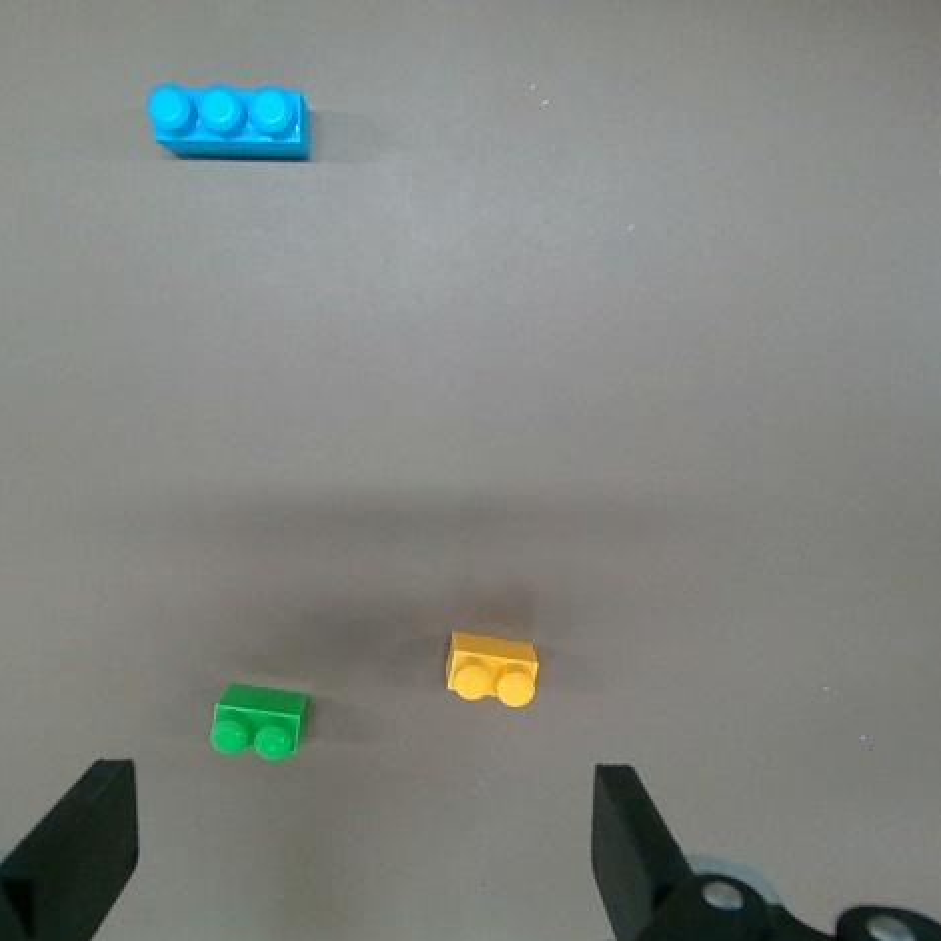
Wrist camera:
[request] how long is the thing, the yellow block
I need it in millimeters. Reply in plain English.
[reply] I'd put the yellow block at 67 mm.
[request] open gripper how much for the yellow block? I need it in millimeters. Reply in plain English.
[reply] It's about 45 mm across.
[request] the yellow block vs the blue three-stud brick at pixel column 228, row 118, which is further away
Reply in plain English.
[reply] That's the yellow block.
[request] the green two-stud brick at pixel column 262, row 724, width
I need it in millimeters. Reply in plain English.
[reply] Something like 67 mm.
